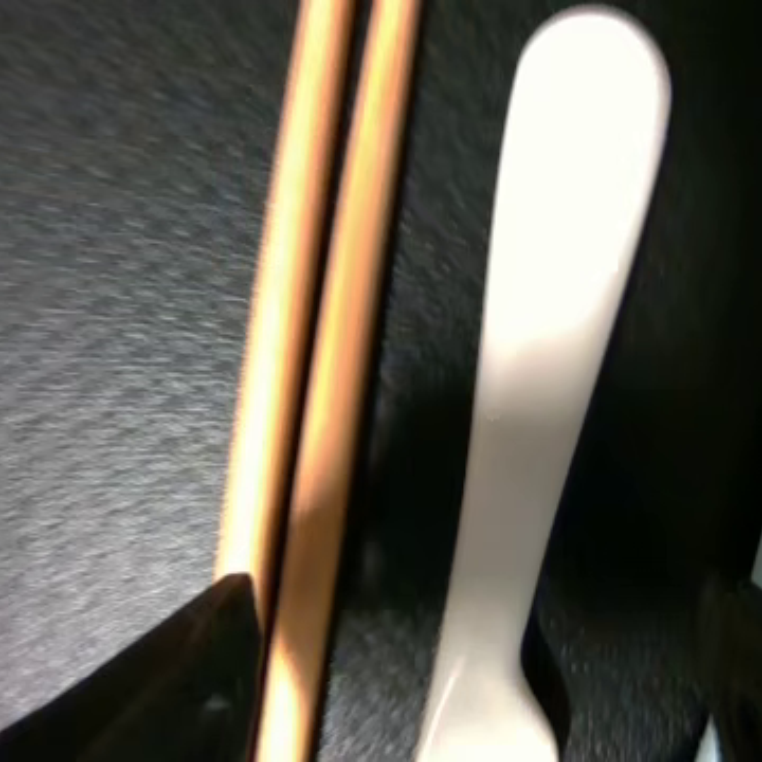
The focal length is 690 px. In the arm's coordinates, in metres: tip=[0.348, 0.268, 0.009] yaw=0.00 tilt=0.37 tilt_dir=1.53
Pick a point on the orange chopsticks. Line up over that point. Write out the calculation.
Orange chopsticks: pixel (324, 318)
Going straight down, the gripper lands at: (474, 601)
Error right in the image ≈ -0.022 m
Error up in the image ≈ 0.043 m
Image right, in the arm's axes = (cos(yaw), sin(yaw)) = (cos(0.00), sin(0.00)) = (1.000, 0.000)
Image up, in the arm's axes = (-sin(yaw), cos(yaw)) = (0.000, 1.000)
Move = error right × image right + error up × image up = -0.022 × (1.000, 0.000) + 0.043 × (0.000, 1.000) = (-0.022, 0.043) m
Target = tip + move = (0.348, 0.268) + (-0.022, 0.043) = (0.326, 0.311) m
Length of the move = √((-0.022)² + 0.043²) = 0.048 m
Lined up before moving (within 0.02 m)? 0.048 ≥ 0.02, so no
